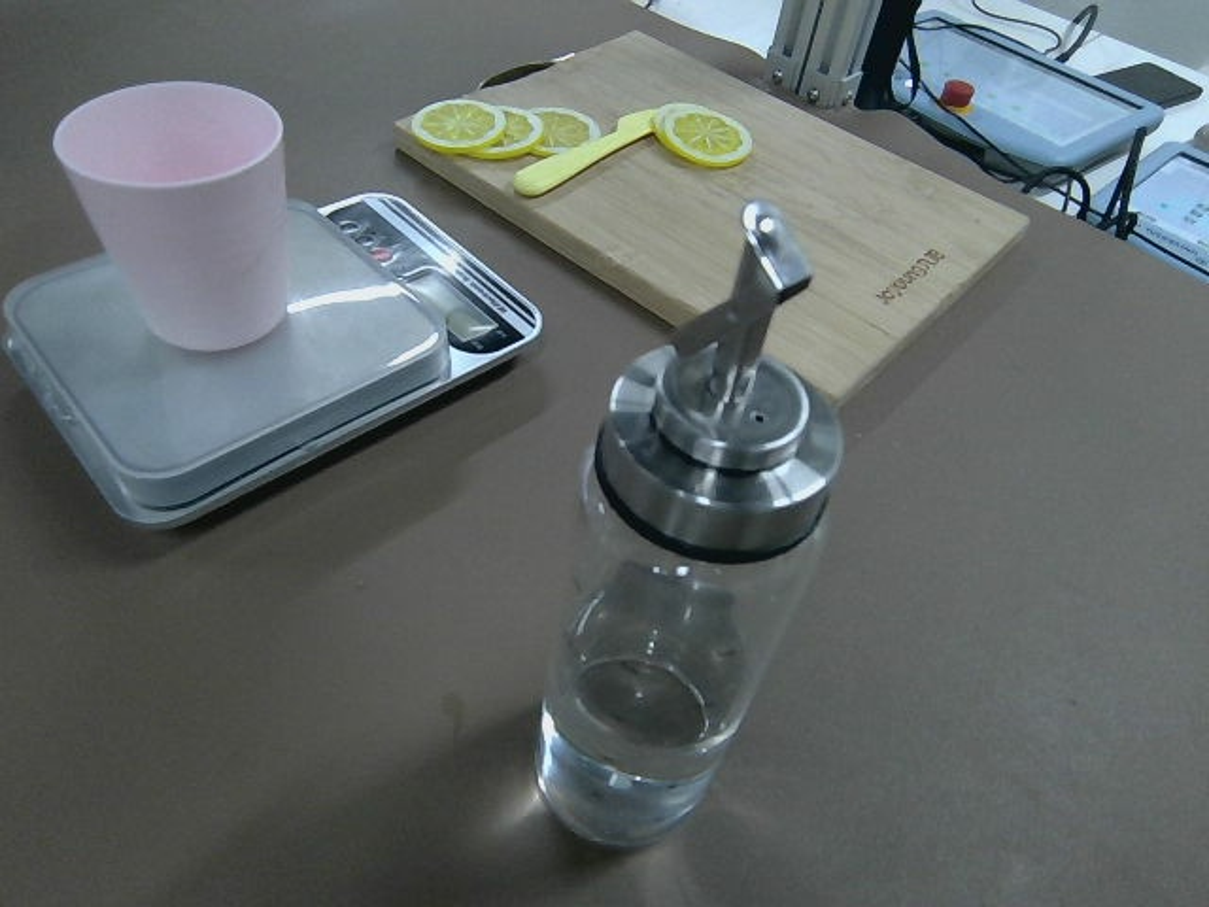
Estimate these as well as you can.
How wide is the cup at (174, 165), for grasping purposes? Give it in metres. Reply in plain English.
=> 0.070 m or so.
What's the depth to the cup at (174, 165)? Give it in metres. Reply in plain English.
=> Roughly 0.351 m.
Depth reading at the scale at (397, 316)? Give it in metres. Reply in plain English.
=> Depth: 0.390 m.
